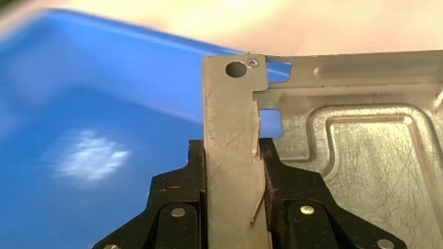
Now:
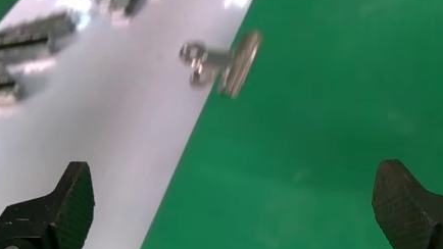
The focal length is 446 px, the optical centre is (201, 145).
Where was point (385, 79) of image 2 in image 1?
out of view
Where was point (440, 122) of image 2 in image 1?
out of view
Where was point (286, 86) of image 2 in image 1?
out of view
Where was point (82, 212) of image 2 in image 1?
on the gripper
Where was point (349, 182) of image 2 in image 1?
out of view
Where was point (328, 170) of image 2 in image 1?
out of view
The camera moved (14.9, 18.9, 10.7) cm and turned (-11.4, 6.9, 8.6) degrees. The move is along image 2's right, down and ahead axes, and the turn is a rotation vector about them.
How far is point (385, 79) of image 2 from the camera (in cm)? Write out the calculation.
Same point in image 1: out of view, so can't triangulate
Depth ≈ 33.6 cm
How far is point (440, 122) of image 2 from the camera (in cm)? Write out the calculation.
Same point in image 1: out of view, so can't triangulate
Depth ≈ 30.3 cm
